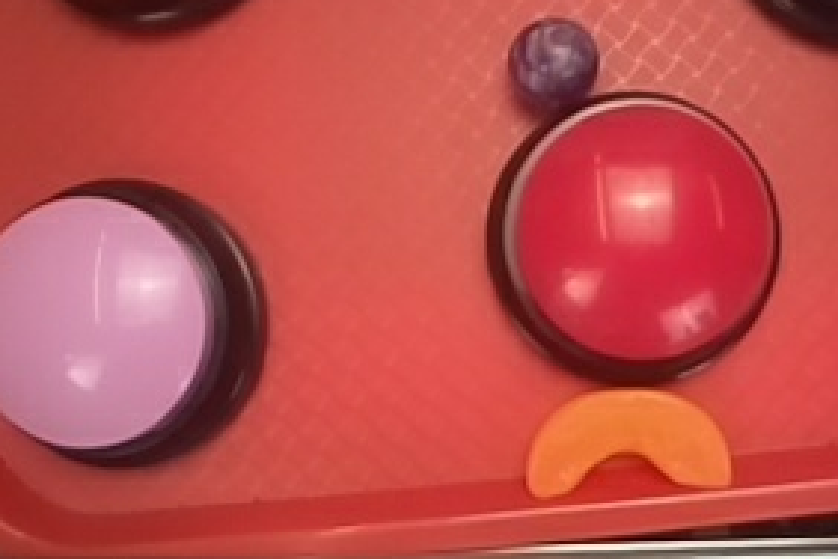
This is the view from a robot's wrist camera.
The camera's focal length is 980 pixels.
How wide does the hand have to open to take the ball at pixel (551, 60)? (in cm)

2.6 cm

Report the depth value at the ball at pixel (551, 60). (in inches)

10.9 in

